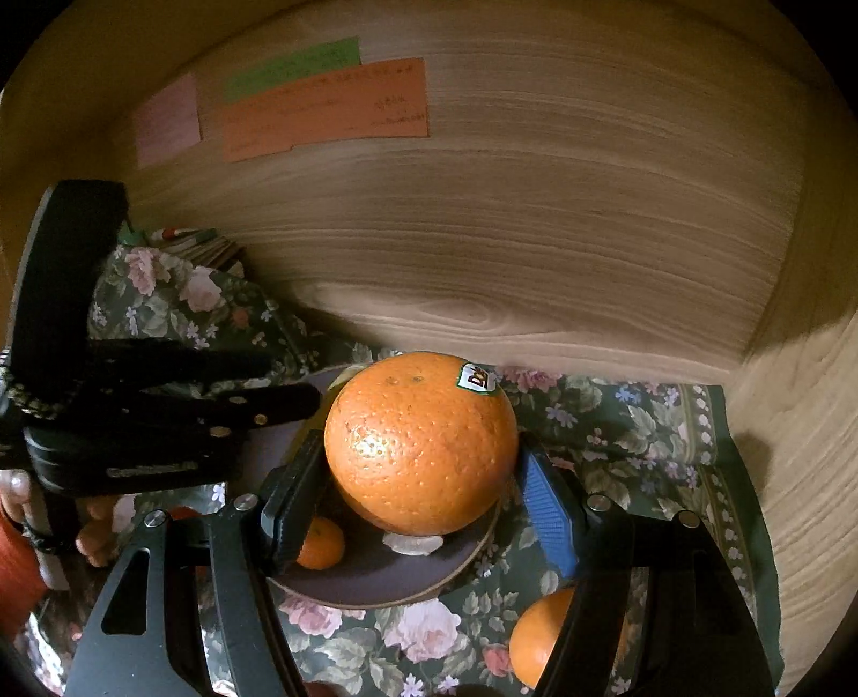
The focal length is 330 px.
- Which is the more distant of the green-edged sticker at x=476, y=379 and the dark green cloth at x=632, y=429?
- The dark green cloth
- Tell which is farther away: the big orange at x=421, y=443 or the dull purple-grey plate at x=376, y=579.
- The dull purple-grey plate
- width of the big orange at x=421, y=443?
- 59 millimetres
